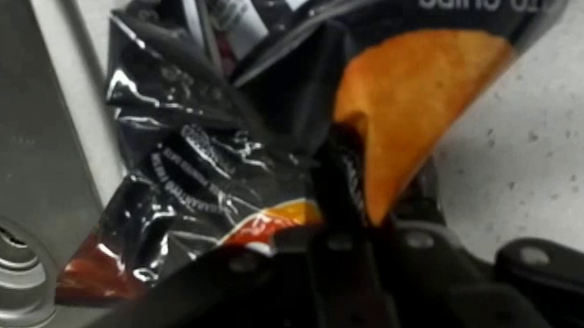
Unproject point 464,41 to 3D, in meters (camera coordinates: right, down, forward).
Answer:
(0.032, -0.024, 0.136)

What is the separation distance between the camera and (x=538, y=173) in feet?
0.794

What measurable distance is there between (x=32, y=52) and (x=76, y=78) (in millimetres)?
156

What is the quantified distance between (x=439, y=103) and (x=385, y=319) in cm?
5.2

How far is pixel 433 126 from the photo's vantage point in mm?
137

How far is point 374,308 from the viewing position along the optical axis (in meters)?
0.102

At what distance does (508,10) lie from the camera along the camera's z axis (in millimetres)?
135

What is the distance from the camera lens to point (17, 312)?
1.679 ft

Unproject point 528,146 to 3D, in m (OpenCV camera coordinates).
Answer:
(0.076, -0.006, 0.237)

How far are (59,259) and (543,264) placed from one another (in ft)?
1.306

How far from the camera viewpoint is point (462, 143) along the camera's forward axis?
0.783 feet

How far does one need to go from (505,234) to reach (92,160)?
15.2 centimetres

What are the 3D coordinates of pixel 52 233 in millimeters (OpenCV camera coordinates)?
(-160, 47, 449)

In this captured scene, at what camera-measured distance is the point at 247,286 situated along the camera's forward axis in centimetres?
11.5

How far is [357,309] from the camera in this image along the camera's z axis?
0.102m

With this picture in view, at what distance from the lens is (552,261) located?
0.123m
